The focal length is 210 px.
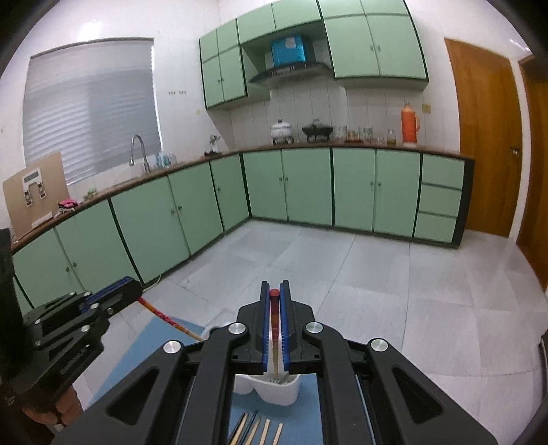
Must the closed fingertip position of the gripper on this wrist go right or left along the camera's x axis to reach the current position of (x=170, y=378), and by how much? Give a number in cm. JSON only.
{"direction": "left", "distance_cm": 3.2}

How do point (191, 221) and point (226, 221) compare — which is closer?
point (191, 221)

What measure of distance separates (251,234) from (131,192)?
115.4 centimetres

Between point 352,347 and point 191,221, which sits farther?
point 191,221

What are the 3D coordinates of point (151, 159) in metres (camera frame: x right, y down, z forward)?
(-1.171, -0.706, 1.661)

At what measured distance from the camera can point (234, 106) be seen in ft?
7.198

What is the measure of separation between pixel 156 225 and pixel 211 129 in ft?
4.823

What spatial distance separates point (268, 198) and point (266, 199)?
0.050 feet

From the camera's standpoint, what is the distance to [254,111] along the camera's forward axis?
2.245m

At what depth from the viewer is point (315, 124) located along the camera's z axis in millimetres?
1726

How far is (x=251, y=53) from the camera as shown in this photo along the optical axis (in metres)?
1.644

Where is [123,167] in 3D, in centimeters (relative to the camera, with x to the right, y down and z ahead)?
(-132.5, -58.0, 142.9)

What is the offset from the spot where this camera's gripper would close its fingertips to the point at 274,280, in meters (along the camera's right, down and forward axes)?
(-0.001, 0.272, 1.212)

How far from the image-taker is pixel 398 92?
138.2cm

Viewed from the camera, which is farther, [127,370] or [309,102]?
[309,102]

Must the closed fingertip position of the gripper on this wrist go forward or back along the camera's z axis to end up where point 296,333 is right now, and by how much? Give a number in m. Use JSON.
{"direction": "back", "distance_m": 0.053}

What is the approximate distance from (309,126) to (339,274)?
1.311 meters

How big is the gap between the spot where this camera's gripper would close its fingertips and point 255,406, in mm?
283

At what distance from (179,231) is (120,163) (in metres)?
0.864

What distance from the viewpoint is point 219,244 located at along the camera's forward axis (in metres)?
1.882

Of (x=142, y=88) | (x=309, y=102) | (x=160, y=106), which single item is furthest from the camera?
(x=309, y=102)

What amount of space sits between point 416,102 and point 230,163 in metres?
1.918

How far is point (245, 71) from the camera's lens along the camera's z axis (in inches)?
65.19

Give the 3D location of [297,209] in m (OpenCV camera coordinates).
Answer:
(0.213, -0.225, 1.965)

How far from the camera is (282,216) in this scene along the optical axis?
2.084 meters

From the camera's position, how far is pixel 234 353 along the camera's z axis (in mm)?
66

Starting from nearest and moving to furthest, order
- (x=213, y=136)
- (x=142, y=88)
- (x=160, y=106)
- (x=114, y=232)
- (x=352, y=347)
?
(x=352, y=347), (x=114, y=232), (x=142, y=88), (x=160, y=106), (x=213, y=136)
